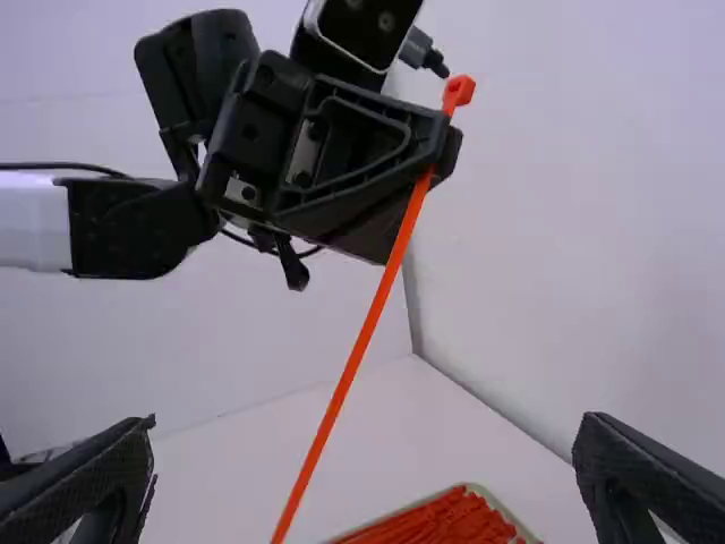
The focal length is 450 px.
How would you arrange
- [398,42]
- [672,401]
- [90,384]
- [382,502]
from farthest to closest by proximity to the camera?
[90,384] > [382,502] > [672,401] > [398,42]

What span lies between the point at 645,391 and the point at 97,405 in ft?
2.805

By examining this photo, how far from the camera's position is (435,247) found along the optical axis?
2.892 feet

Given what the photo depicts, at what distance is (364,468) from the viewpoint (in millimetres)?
665

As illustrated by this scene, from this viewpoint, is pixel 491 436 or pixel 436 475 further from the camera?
pixel 491 436

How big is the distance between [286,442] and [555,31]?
2.356 feet

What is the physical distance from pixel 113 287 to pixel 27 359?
7.08 inches

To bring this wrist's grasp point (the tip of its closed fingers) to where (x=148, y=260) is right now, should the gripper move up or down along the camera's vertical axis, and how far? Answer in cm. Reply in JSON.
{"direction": "up", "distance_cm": 4.5}

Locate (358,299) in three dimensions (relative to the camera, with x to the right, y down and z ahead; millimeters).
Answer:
(-12, 48, 947)

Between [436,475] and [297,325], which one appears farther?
[297,325]

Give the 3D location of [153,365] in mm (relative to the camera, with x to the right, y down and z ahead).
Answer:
(-386, 162, 811)

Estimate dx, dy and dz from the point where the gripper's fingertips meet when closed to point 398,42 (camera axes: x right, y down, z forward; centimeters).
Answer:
(1.6, -14.7, 11.6)

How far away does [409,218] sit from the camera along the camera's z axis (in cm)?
16.6

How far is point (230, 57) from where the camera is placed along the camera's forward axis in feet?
0.801

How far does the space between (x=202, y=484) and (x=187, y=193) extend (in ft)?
1.923

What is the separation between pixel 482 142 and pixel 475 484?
498mm

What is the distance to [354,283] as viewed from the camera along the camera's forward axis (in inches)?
36.90

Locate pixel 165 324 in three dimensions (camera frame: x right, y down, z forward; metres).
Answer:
(-0.361, 0.086, 0.807)

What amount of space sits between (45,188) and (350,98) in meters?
0.181

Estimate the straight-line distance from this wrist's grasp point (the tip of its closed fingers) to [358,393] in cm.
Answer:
81.6

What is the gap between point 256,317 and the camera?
2.848 feet

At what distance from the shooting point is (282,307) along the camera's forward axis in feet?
2.905

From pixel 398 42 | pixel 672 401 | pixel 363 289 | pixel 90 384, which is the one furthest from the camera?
pixel 363 289

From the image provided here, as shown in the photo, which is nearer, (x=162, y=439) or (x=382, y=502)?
(x=382, y=502)

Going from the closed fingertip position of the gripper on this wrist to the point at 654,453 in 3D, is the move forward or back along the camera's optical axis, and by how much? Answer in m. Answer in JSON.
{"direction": "back", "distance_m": 0.023}

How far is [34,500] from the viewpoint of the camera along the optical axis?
63mm

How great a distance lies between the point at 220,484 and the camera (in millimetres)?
675
